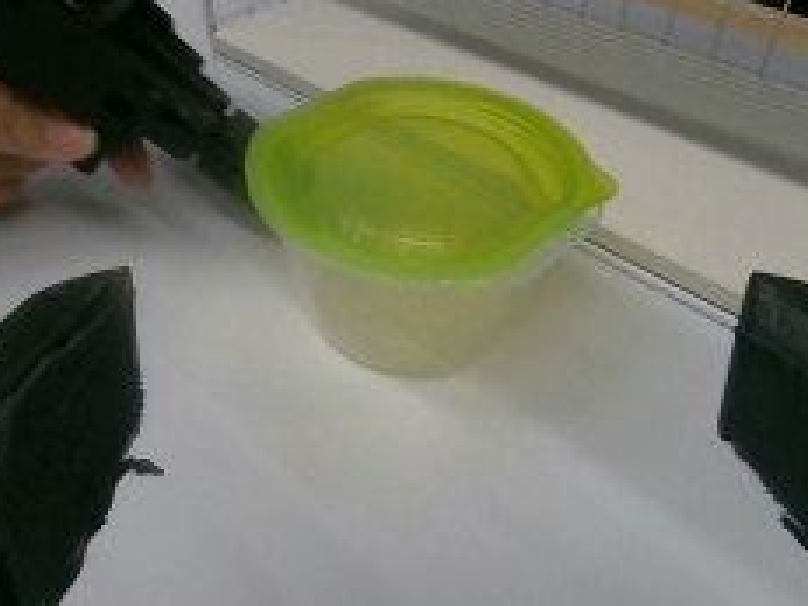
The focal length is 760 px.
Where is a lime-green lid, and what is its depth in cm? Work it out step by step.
Position in the image: (414, 173)
Endpoints: (250, 178), (610, 178)
Size in the image = 610 − 250 = 360 px
True size ≈ 10.8 cm
Distance = focal length × true size / size in the image = 760 × 10.8 / 360 = 22.8 cm
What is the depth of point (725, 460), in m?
0.23
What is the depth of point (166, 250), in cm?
30.4
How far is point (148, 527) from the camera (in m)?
0.22
